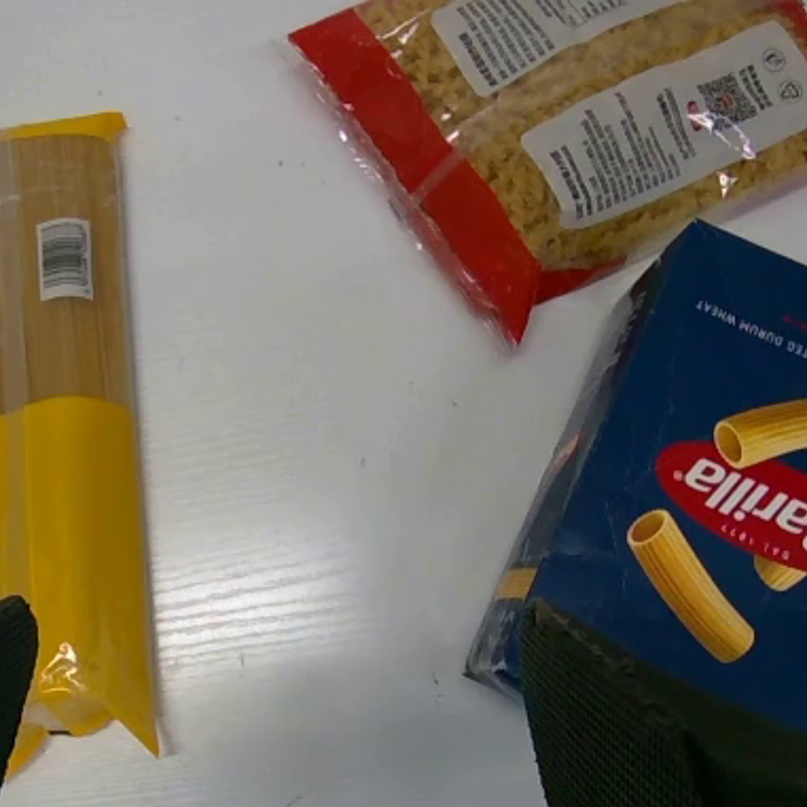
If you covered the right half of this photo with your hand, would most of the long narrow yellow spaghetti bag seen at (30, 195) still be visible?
yes
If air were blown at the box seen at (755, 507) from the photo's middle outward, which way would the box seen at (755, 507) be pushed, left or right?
right
